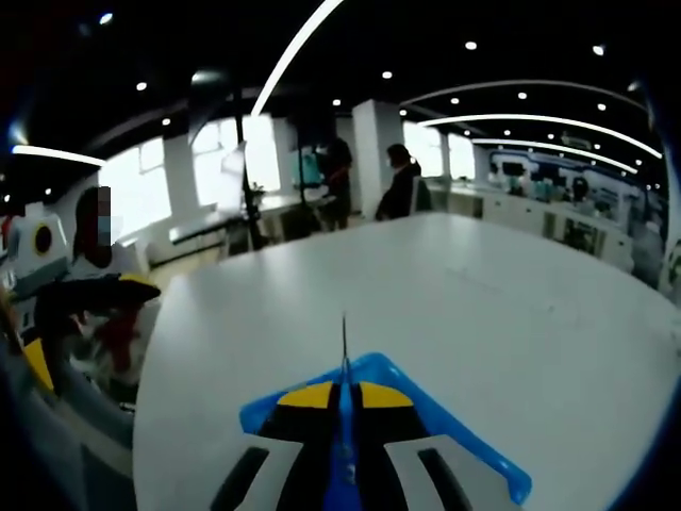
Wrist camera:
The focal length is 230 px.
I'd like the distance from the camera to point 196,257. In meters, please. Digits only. 3.26
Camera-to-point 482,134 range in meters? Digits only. 4.22
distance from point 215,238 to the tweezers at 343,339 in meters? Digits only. 3.94
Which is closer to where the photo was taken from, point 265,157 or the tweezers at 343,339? tweezers at 343,339
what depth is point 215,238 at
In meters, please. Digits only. 3.45
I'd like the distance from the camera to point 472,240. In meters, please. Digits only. 0.62
